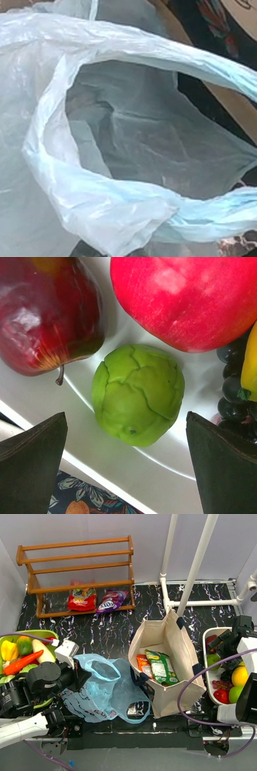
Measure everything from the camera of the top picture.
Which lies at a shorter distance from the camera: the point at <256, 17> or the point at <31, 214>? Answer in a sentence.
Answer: Out of the point at <256, 17> and the point at <31, 214>, closest to the camera is the point at <31, 214>.
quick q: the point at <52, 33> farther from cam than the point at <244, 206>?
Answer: yes
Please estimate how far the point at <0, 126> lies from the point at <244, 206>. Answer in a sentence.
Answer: A straight line from the point at <0, 126> to the point at <244, 206> would be 7.8 centimeters long.
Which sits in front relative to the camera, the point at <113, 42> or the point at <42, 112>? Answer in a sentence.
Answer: Between the point at <113, 42> and the point at <42, 112>, the one closer to the camera is the point at <42, 112>.
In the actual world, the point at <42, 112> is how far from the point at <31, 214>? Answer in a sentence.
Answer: Going straight from the point at <42, 112> to the point at <31, 214> covers 4.8 centimeters.
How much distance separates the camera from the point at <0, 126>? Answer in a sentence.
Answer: The point at <0, 126> has a depth from the camera of 17.4 centimeters.
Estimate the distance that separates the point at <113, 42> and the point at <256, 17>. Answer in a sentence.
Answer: The estimated distance from the point at <256, 17> to the point at <113, 42> is 13.3 centimeters.
